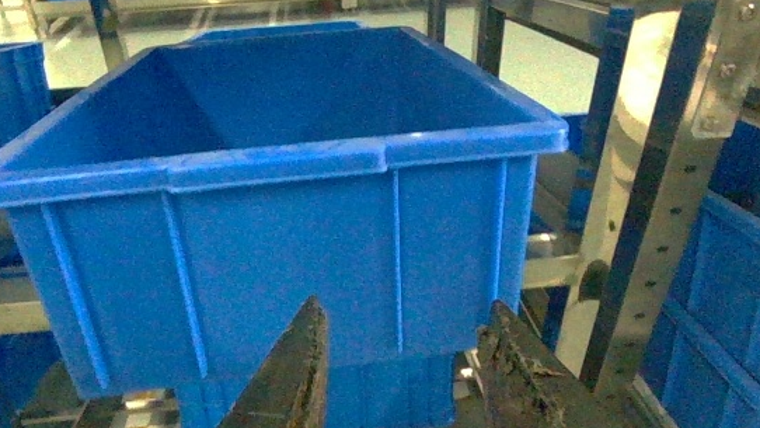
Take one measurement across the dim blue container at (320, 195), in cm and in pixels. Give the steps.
Real size ≈ 31.4 cm
Edges: (14, 231), (534, 171)
Size in pixels = √((534 − 14)² + (231 − 171)²) = 523 px
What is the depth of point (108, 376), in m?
0.379
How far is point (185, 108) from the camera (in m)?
0.747
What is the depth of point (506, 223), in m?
0.363
